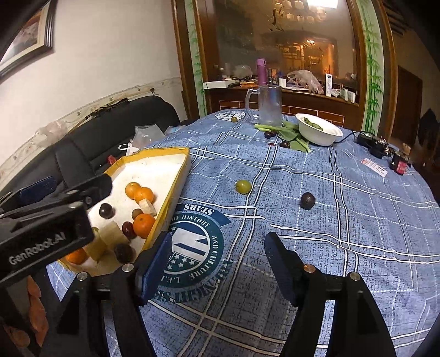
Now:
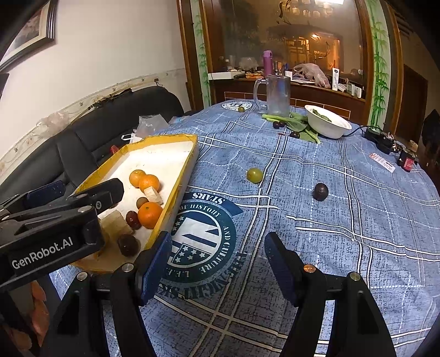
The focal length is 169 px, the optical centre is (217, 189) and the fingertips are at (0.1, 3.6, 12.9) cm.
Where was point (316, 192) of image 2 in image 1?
[303, 202]
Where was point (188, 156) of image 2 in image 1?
[181, 168]
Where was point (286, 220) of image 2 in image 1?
[271, 230]
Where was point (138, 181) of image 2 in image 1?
[133, 193]
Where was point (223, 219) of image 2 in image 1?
[212, 229]
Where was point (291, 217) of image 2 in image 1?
[277, 226]
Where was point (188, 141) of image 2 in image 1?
[181, 154]
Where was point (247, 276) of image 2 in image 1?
[233, 282]
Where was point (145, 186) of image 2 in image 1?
[139, 198]
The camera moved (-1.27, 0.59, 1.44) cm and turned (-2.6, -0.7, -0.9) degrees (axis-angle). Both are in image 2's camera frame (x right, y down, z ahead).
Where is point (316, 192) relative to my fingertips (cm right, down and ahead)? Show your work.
Same point in image 1: (303, 202)
Lens distortion: too large to triangulate
Depth by eye ≈ 21.7 cm
Right of the camera ≈ 14.5 cm
Down from the camera ≈ 0.5 cm
From the fingertips = (right, down, depth) - fingertips = (14.5, 0.5, 21.7) - (0.1, 3.6, 12.9) = (14.4, -3.1, 8.8) cm
If I closed now, would that point be between the fingertips? no
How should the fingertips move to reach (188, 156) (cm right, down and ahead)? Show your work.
Same point in image 1: (181, 168)
Lens distortion: small
Without the rotation = (181, 168) rotated by (2.6, 0.7, 0.9) degrees = (183, 160)
Shift in x = 183 - 188 = -5 px, too small to triangulate
Depth by eye ≈ 26.2 cm
Right of the camera = (x - centre x) * depth / focal length = (188 - 217) * 26.2 / 169 = -4.5 cm
Down from the camera = (y - centre y) * depth / focal length = (156 - 189) * 26.2 / 169 = -5.1 cm
From the fingertips = (right, down, depth) - fingertips = (-4.5, -5.1, 26.2) - (0.1, 3.6, 12.9) = (-4.6, -8.7, 13.3) cm
If I closed now, would that point be between the fingertips? no
